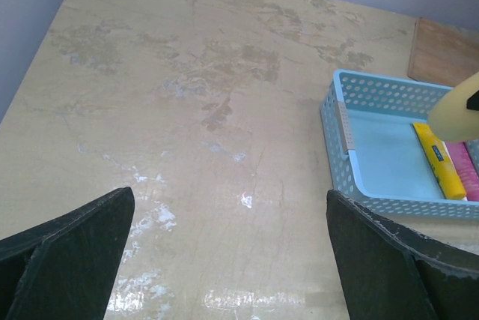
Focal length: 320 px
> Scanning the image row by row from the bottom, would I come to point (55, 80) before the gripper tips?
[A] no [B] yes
A
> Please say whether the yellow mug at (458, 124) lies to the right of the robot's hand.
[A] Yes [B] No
A
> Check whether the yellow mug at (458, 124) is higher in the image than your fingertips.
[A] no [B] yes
B
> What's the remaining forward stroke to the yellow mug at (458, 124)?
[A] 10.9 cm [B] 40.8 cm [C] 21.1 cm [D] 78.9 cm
C
